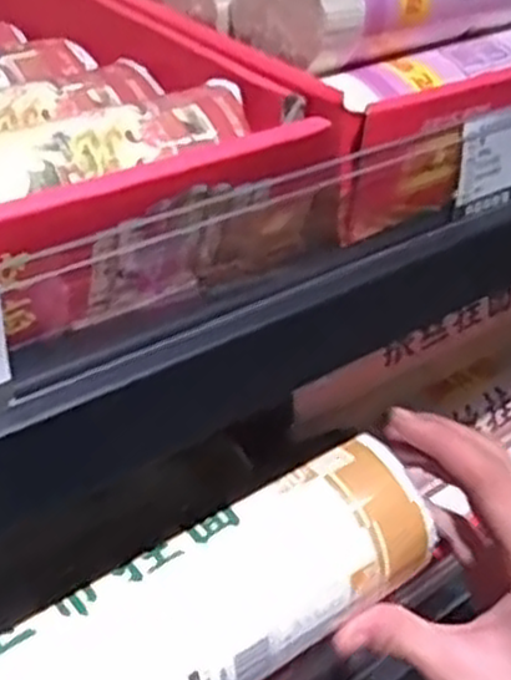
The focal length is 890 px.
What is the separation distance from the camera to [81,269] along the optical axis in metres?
0.248

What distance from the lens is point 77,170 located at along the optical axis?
0.254m

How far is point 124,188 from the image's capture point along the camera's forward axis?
24.4 cm

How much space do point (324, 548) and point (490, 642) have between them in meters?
0.077

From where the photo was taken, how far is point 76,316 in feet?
0.844

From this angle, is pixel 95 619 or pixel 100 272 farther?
pixel 95 619

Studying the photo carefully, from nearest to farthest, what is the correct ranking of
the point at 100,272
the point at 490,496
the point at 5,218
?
the point at 5,218 < the point at 100,272 < the point at 490,496

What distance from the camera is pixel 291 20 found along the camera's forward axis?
304mm

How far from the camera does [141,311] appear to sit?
0.920ft

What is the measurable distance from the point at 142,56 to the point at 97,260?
0.408 ft

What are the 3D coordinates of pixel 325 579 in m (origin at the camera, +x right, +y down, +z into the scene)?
(0.026, 0.090, 0.340)

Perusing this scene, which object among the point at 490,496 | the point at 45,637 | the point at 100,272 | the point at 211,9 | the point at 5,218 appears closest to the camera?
the point at 5,218

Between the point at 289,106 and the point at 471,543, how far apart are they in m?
0.227

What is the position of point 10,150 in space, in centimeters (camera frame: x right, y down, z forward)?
(-7.0, -5.4, 24.8)

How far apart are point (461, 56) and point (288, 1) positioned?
8.1cm

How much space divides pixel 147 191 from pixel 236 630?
16.1 centimetres

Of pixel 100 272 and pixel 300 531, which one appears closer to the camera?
pixel 100 272

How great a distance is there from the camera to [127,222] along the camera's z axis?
0.815 feet

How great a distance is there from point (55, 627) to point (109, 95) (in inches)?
7.22

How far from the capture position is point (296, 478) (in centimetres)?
35.7

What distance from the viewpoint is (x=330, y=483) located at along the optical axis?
1.164 ft

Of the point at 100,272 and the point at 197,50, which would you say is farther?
the point at 197,50

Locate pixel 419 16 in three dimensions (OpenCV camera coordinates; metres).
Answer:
(0.060, -0.119, 0.324)
